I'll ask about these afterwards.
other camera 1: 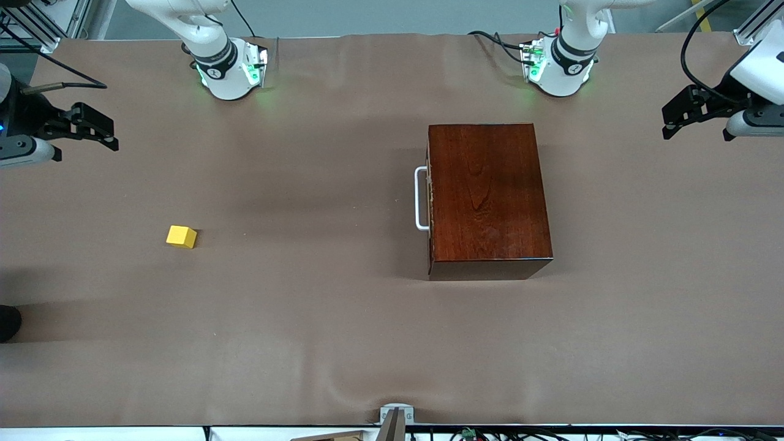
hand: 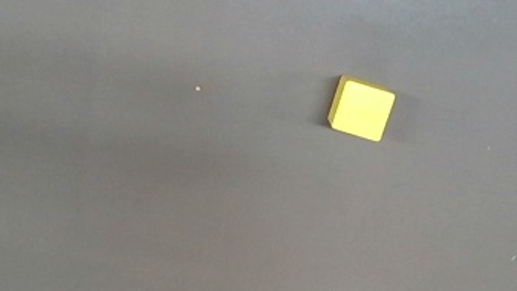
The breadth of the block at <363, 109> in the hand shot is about 0.058 m.
